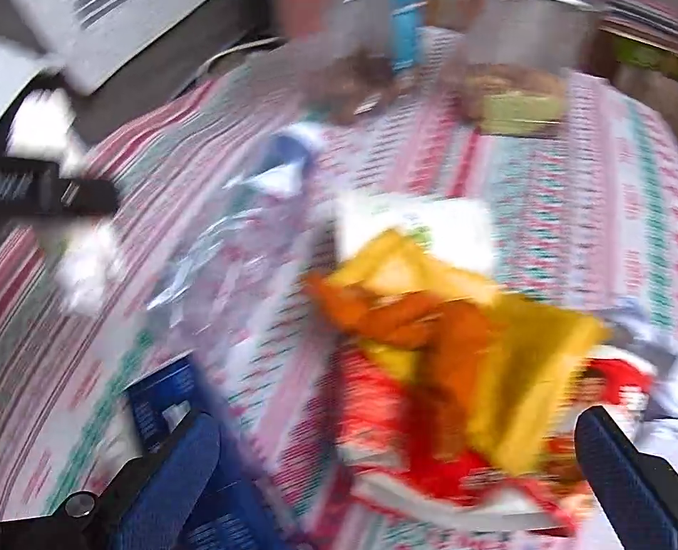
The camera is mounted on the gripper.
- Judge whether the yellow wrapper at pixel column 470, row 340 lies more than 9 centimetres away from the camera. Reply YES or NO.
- YES.
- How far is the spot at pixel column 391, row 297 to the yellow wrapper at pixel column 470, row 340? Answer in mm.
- Estimated: 43 millimetres.
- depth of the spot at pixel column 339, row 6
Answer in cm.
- Somewhere near 28.7 centimetres.
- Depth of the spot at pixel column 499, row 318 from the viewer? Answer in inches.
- I'd say 7.7 inches.
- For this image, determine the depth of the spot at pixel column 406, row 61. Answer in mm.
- The camera is 349 millimetres from the spot at pixel column 406, row 61.
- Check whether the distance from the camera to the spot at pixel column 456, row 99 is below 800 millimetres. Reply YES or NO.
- YES.
